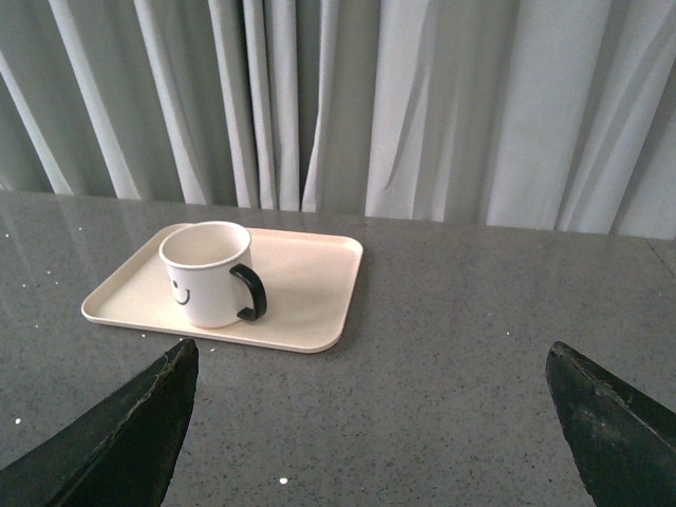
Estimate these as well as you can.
Input: Quick one: fingertip distance to the mug? A rough figure will do.
Output: 35 centimetres
